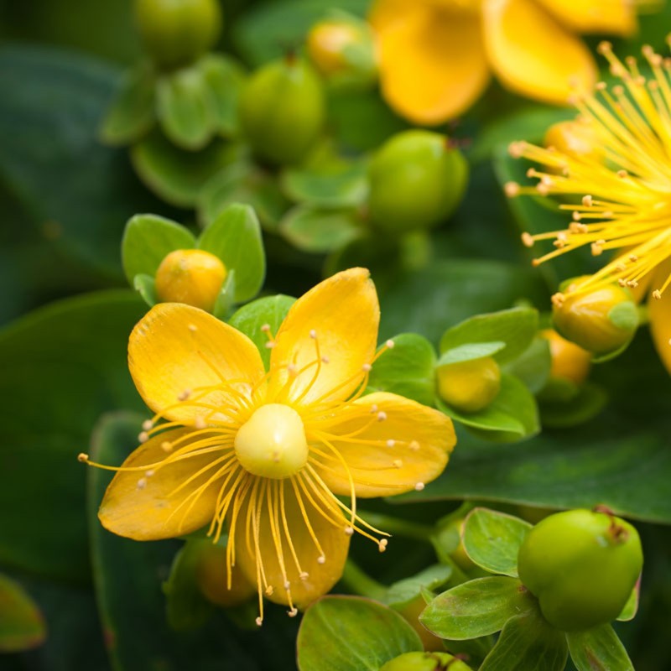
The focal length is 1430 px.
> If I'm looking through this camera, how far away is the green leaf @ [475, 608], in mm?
about 122 millimeters
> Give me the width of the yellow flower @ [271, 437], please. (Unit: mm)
about 32 millimeters
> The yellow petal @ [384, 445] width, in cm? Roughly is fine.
about 1 centimeter
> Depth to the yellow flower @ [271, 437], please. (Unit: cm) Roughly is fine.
about 12 centimeters
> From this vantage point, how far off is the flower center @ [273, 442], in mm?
about 120 millimeters
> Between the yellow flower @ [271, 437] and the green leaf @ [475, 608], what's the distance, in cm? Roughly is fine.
about 2 centimeters
